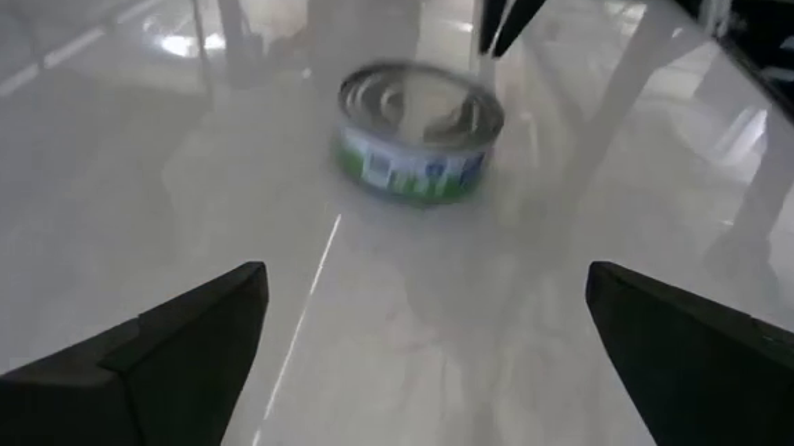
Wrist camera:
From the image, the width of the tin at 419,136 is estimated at 3 inches.
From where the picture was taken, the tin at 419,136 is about 8 inches away.
